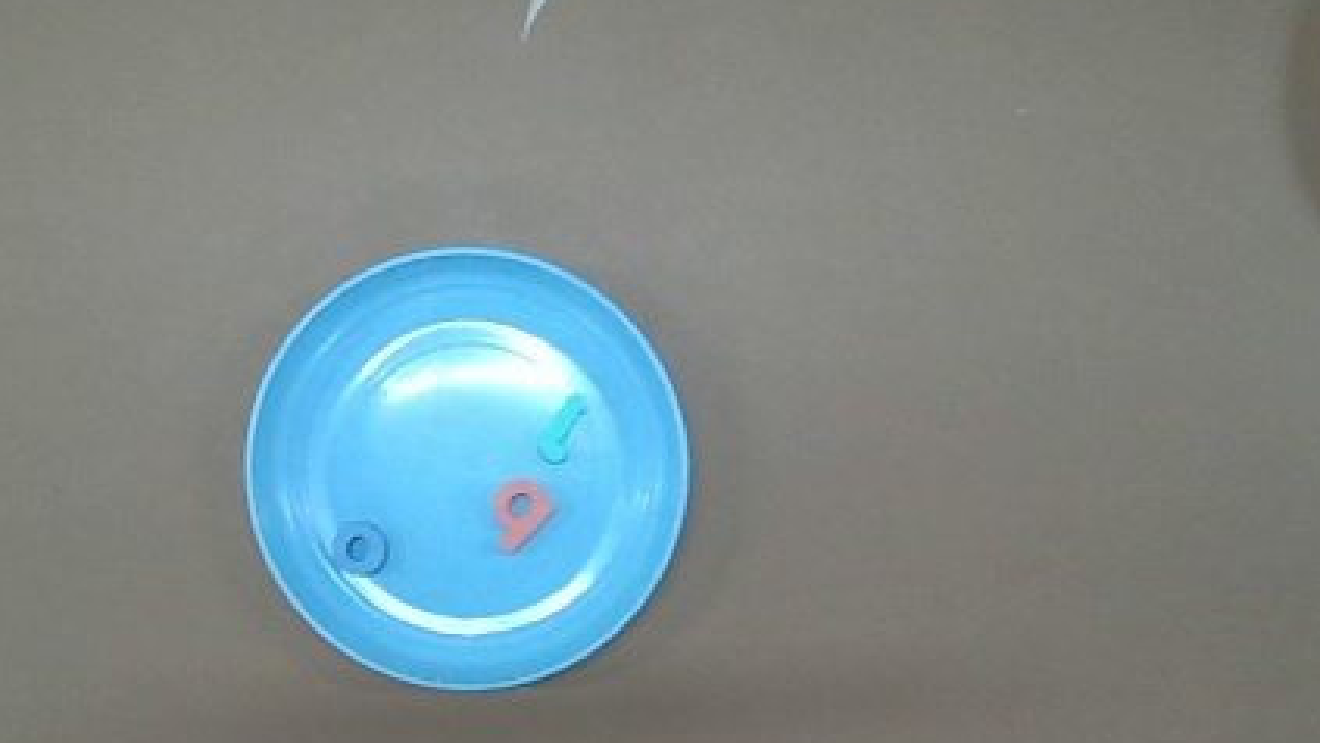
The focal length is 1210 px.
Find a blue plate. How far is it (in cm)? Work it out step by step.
Position in the image: (429, 394)
Edge pixels: (309, 311), (625, 627)
Size in pixels = √((625 − 309)² + (627 − 311)²) = 447 px
True size ≈ 19.9 cm
Depth = focal length × true size ÷ size in pixels = 1210 × 19.9 ÷ 447 = 53.9 cm
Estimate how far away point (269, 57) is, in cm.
54.4
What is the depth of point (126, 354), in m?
0.557
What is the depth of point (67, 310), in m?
0.555
